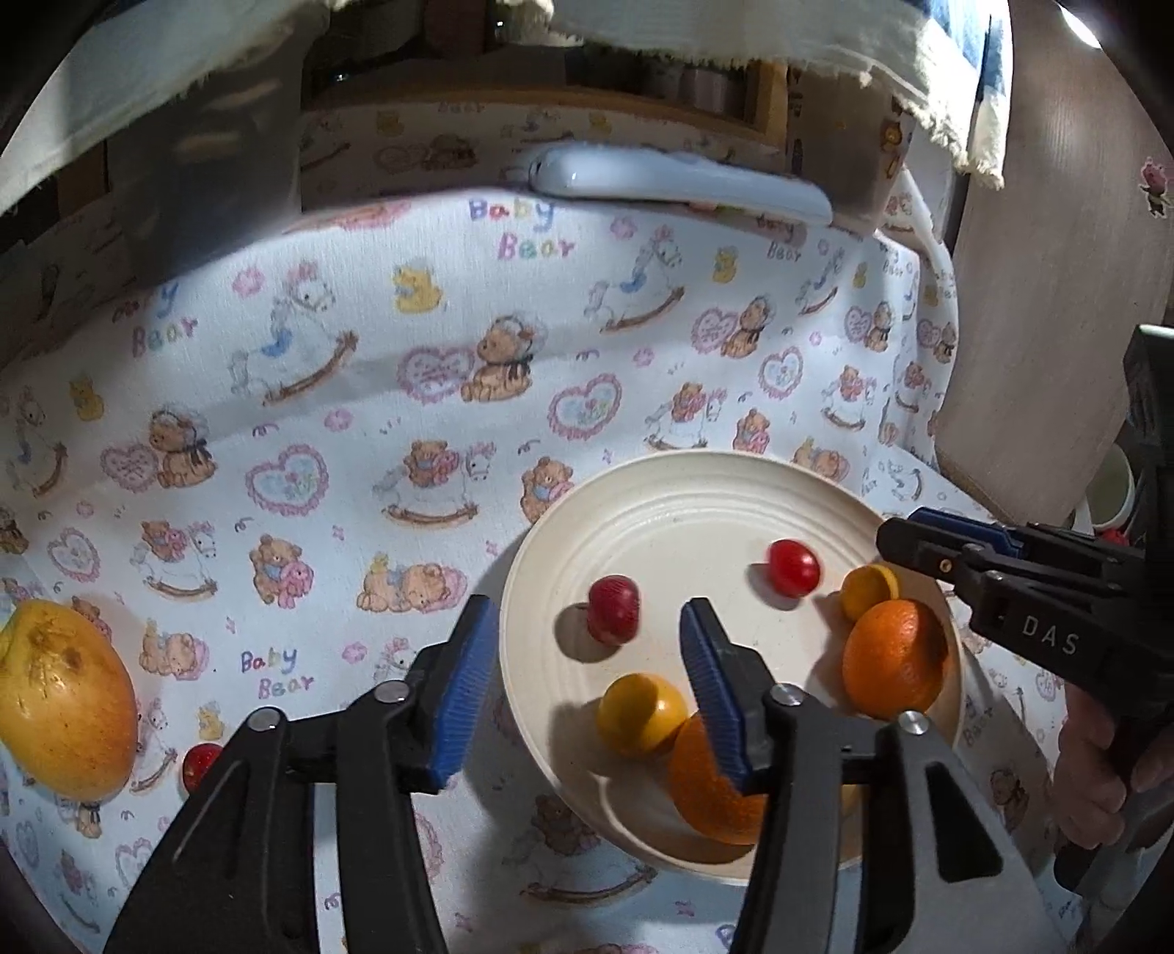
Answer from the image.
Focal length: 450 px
Q: To reach the dark red fruit located at (613,597), which way would the bear-print cloth located at (323,442) need to slide across the image, right or left?
Options: right | left
A: right
Q: In the picture, would the cream plate located at (687,525) be moved right or left to get to the bear-print cloth located at (323,442)?
Options: right | left
A: left
Q: To head to the bear-print cloth located at (323,442), should the dark red fruit located at (613,597) move down or up in the image?
Options: up | down
A: up
